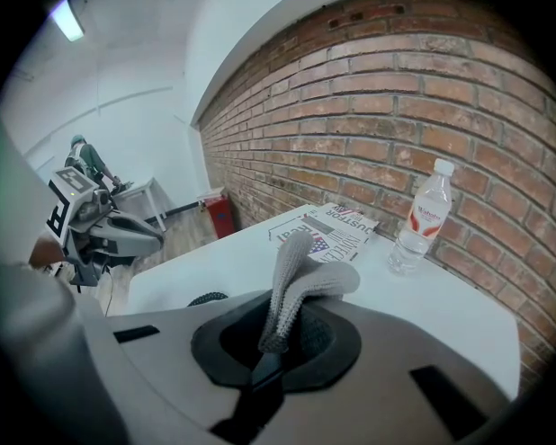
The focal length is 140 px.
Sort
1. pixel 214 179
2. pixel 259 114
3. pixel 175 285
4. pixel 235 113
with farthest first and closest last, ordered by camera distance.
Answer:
pixel 214 179 > pixel 235 113 > pixel 259 114 > pixel 175 285

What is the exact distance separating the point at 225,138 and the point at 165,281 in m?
1.162

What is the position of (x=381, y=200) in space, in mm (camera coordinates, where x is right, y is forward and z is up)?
(274, 303, 59)

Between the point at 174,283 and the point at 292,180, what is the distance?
1.722 feet

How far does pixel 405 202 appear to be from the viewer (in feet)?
0.837

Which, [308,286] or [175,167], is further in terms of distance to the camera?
[175,167]

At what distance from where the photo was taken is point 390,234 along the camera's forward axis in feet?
1.015

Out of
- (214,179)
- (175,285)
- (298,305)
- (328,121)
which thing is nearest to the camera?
(298,305)

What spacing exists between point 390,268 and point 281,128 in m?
0.602

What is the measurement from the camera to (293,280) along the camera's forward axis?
94 mm

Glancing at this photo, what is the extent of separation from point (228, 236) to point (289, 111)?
19.66 inches

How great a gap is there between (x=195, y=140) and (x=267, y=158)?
2.073 metres

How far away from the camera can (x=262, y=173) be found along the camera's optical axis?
2.391 feet

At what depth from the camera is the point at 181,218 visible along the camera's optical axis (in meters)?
2.049

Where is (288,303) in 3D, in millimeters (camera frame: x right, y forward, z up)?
(6, 78, -51)

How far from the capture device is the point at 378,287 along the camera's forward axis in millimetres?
207

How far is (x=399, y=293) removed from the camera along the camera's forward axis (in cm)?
18.6

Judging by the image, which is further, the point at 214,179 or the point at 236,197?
the point at 214,179

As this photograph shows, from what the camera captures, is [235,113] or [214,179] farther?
[214,179]

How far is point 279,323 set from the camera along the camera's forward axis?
2.96 inches

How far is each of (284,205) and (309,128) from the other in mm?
360

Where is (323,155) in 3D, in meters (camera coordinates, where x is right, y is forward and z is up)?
(0.146, 0.399, 0.218)

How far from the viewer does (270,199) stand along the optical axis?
2.476 feet
